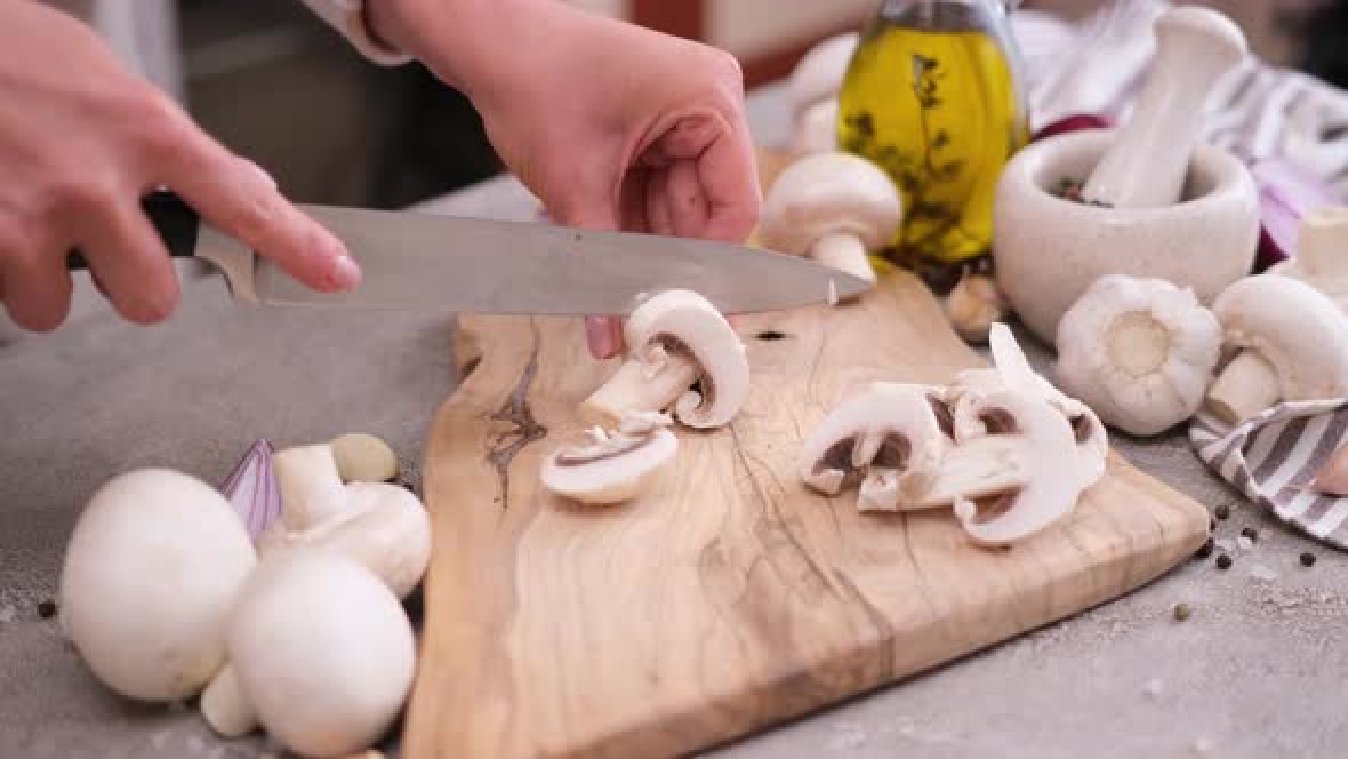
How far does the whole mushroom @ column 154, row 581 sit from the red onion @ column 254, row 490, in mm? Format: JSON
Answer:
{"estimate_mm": 90}
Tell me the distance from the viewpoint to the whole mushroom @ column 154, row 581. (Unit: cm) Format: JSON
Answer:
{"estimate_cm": 55.3}
